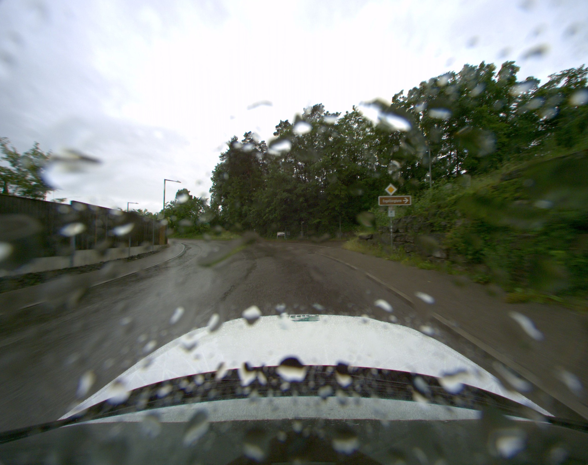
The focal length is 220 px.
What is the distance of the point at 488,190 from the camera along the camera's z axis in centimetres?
609

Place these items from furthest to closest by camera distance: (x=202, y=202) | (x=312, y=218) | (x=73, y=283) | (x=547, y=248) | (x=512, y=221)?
(x=202, y=202) > (x=312, y=218) > (x=73, y=283) > (x=512, y=221) > (x=547, y=248)

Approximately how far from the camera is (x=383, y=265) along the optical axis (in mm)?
8741

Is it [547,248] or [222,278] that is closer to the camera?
[547,248]

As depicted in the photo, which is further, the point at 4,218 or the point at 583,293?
the point at 4,218

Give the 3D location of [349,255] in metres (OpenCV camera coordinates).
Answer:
(2.82, 1.34, 11.99)

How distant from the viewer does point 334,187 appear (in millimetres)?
27970

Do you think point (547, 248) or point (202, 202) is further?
point (202, 202)

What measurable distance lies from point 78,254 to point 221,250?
9284mm

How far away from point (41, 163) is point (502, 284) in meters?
15.4

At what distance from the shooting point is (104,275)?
25.5ft

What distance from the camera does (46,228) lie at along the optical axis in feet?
26.0

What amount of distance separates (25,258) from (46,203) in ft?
6.58

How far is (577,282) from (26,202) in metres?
14.4

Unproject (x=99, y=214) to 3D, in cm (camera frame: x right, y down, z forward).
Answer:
(-933, -78, 1031)

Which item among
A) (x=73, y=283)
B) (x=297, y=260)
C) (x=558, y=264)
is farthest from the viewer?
(x=297, y=260)

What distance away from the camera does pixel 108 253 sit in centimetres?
1103

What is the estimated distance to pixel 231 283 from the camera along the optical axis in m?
6.63

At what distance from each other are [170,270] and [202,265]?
1491mm

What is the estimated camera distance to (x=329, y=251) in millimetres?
14727

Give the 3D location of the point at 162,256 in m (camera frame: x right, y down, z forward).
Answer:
(-8.37, 1.56, 13.63)

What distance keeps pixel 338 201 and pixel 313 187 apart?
4.74m

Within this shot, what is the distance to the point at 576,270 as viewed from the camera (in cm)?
383
